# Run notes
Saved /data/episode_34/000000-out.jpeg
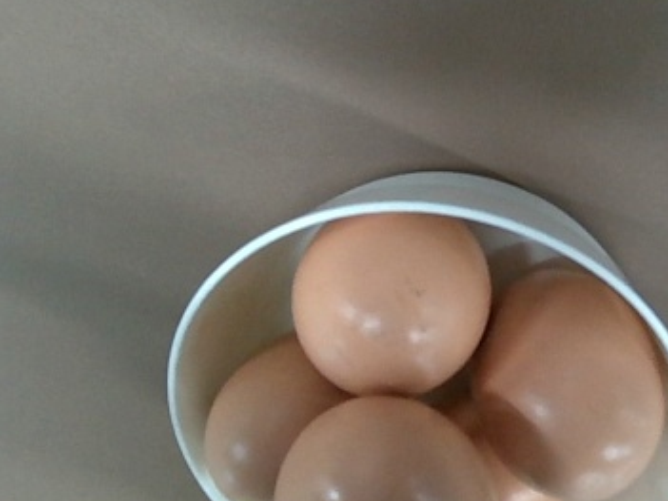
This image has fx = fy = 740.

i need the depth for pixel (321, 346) about 149 mm
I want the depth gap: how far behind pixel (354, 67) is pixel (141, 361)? about 61 mm
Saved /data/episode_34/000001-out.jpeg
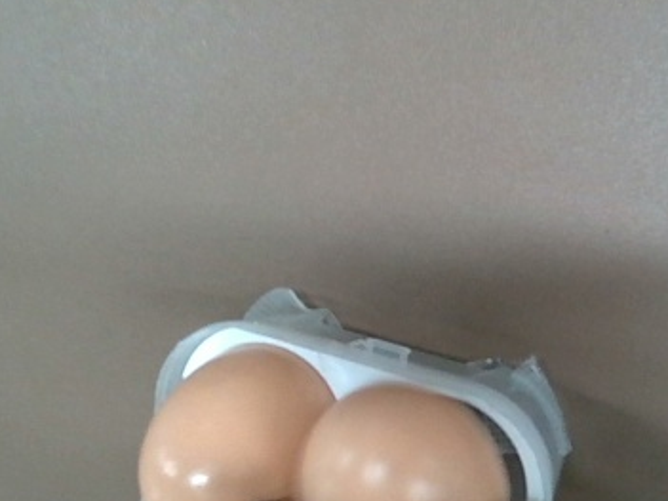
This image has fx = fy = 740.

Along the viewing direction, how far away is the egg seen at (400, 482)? about 142 mm
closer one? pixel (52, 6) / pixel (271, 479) pixel (271, 479)
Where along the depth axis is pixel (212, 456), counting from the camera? about 159 mm
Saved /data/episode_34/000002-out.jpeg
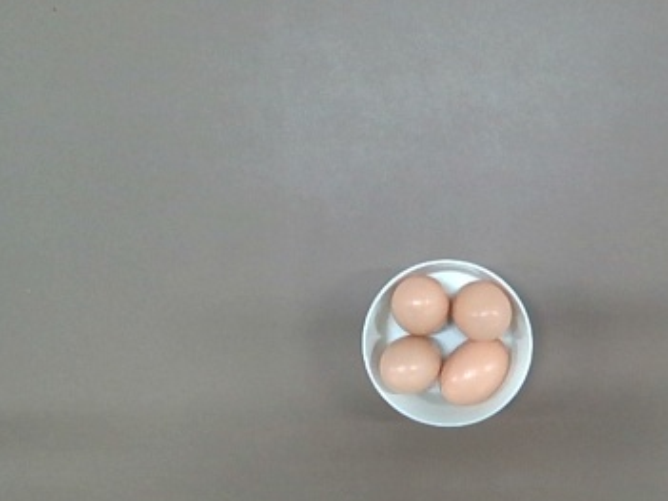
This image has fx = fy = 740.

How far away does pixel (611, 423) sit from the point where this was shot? about 536 mm
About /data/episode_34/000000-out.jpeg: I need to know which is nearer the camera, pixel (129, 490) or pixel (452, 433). pixel (452, 433)
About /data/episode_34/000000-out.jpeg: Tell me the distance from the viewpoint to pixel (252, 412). about 166 mm
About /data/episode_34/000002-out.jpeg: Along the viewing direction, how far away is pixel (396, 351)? about 514 mm
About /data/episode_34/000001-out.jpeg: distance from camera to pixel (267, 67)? about 218 mm
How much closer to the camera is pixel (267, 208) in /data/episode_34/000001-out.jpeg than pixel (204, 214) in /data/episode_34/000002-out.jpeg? 360 mm
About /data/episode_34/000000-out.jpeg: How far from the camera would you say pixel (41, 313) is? about 236 mm
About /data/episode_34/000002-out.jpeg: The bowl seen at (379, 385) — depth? about 519 mm
